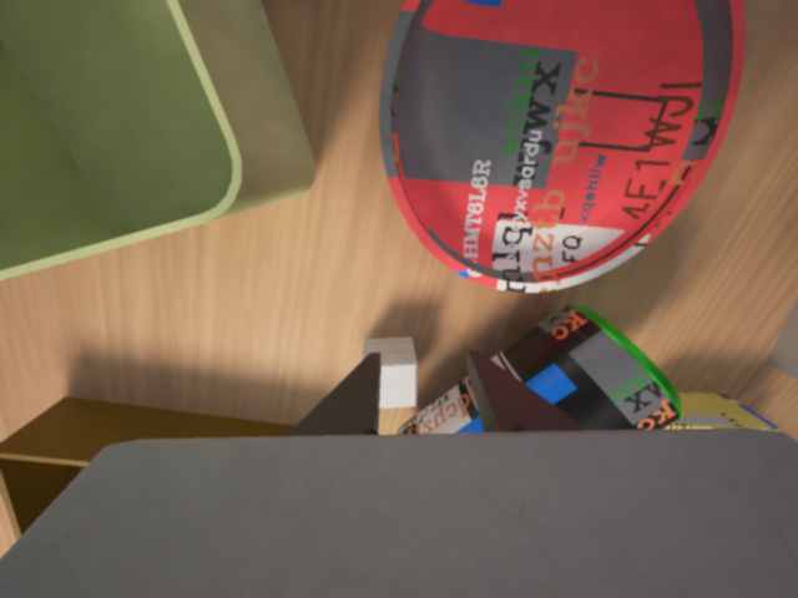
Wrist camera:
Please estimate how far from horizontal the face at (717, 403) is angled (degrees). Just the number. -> 90
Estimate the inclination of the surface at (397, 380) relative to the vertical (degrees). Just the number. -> 90
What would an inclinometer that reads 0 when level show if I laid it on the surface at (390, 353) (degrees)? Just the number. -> 90
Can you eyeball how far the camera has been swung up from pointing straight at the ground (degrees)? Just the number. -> 22
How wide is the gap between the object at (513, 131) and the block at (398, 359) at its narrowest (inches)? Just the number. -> 2
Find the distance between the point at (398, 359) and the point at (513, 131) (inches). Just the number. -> 5
